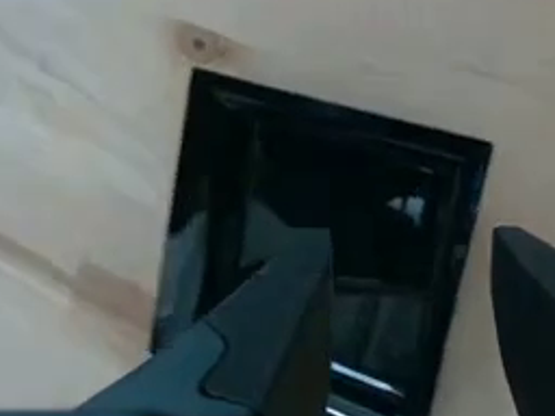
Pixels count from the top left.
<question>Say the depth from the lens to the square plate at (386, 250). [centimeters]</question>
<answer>12.9</answer>
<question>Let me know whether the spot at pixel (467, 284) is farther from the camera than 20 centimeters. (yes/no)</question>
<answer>No.</answer>
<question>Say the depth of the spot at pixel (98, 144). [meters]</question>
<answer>0.180</answer>
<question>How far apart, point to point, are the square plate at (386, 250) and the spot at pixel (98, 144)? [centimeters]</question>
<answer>8.5</answer>
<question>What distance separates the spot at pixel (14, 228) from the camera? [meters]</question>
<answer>0.201</answer>
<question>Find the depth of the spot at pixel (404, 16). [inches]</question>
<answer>5.2</answer>
